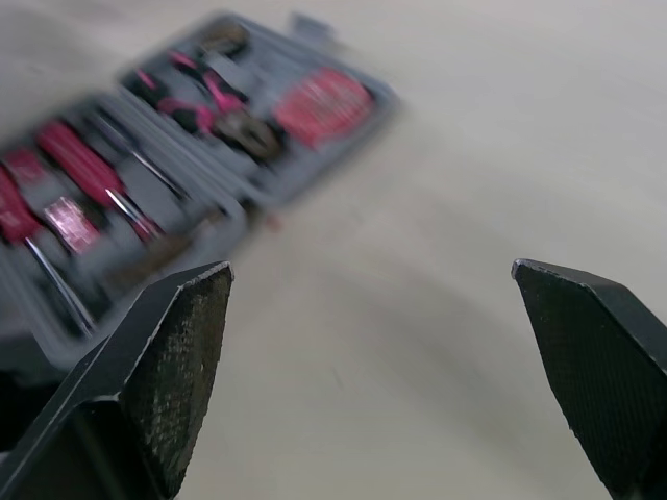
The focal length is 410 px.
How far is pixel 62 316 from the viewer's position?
214 millimetres

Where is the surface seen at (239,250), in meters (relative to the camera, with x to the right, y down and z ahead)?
(-0.054, 0.000, 0.235)

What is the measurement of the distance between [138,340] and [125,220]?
211 mm

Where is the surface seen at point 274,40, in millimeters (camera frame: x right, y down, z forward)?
(-47, -170, 326)

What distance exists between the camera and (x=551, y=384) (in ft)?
0.278

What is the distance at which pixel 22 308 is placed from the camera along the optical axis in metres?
0.222

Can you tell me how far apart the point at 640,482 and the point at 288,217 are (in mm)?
203

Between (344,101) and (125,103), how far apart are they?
0.169m

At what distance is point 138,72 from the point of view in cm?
32.3

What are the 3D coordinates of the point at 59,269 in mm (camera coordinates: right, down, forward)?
(-158, 10, 233)

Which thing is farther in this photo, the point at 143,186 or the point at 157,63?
the point at 157,63

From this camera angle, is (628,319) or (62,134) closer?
(628,319)

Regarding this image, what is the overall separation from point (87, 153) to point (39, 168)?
3.5 cm

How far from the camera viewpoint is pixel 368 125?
0.257m

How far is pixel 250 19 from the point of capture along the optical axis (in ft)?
1.197

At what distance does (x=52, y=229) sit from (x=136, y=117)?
0.333 ft

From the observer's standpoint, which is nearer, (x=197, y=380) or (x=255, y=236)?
(x=197, y=380)

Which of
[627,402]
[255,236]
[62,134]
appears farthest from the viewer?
[62,134]

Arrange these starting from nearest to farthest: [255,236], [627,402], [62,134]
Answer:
[627,402] < [255,236] < [62,134]

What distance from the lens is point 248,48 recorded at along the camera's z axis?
1.083 ft

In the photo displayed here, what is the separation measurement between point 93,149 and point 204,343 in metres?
0.268

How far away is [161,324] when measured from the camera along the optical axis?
0.205 feet

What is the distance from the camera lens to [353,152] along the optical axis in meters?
0.258
